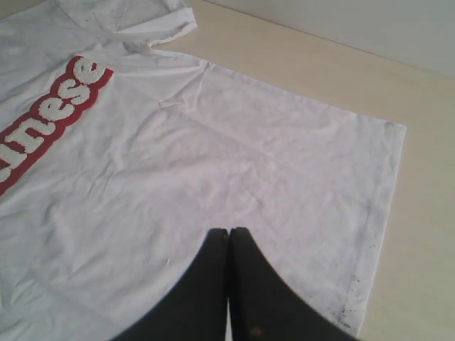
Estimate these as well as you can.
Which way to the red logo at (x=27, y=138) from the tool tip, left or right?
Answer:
Left
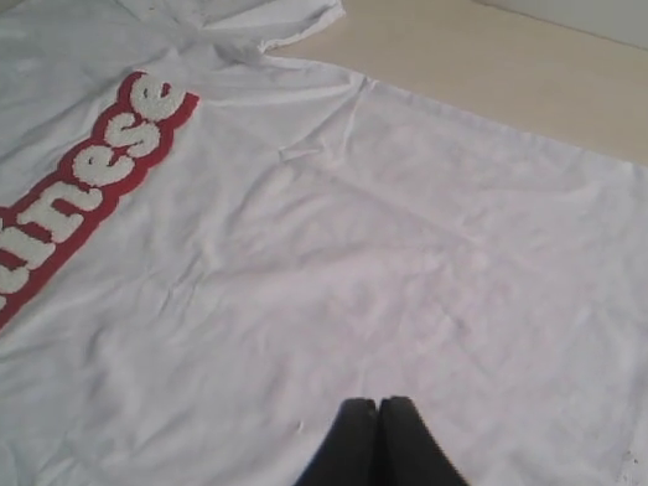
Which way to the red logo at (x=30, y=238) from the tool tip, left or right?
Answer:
Left
